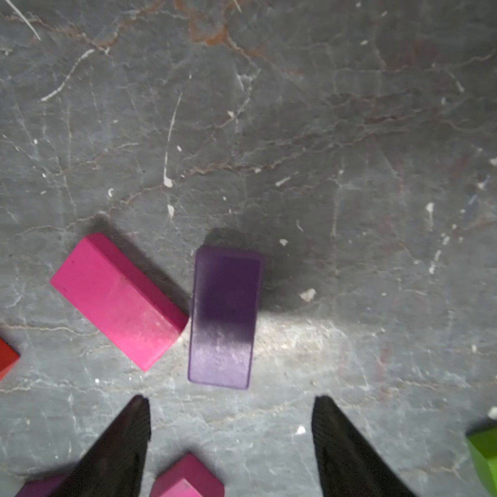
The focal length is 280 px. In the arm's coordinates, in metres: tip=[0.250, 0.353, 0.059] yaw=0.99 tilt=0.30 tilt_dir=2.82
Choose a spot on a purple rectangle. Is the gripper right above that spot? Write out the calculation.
Purple rectangle: pixel (225, 315)
Going straight down, the gripper lands at: (244, 351)
Offset right in the image ~ -0.008 m
Offset up in the image ~ 0.016 m
Image right, in the arm's axes = (cos(yaw), sin(yaw)) = (cos(0.99), sin(0.99)) = (0.549, 0.836)
Image up, in the arm's axes = (-sin(yaw), cos(yaw)) = (-0.836, 0.549)
Move = offset right * image right + offset up * image up = -0.008 * (0.549, 0.836) + 0.016 * (-0.836, 0.549) = (-0.018, 0.002) m
Goal = tip + move = (0.250, 0.353) + (-0.018, 0.002) = (0.232, 0.355) m
Distance to move = sqrt((-0.018)**2 + 0.002**2) = 0.018 m
Lined up (within 0.02 m)? 0.018 < 0.02, so yes
